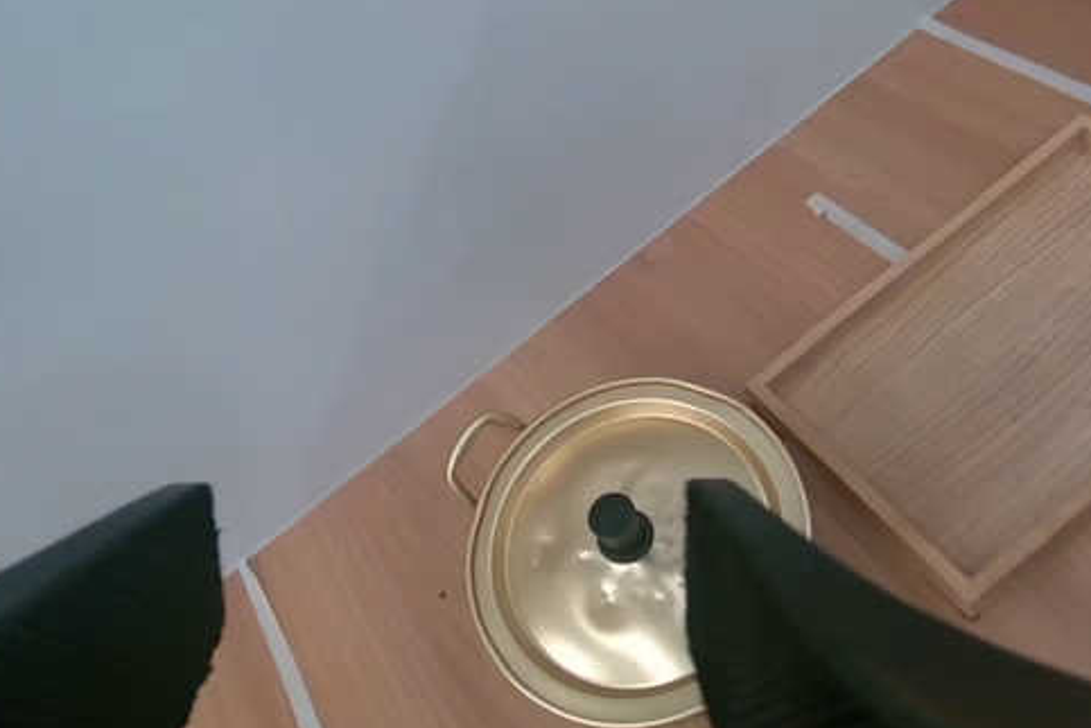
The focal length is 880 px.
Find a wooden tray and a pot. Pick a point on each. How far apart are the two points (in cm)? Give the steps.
Wooden tray: pixel (1022, 362), depth ≈ 46.0 cm
Pot: pixel (577, 543), depth ≈ 42.3 cm
Gap in the image plane ≈ 25.0 cm
Depth gap = 46.0 - 42.3 = 3.7 cm
Distance = √(gap in the image plane² + depth gap²) = √(25.0² + 3.7²) = 25.3 cm
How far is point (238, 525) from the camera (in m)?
0.568
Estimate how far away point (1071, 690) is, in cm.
6.3
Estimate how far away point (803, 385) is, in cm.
50.0
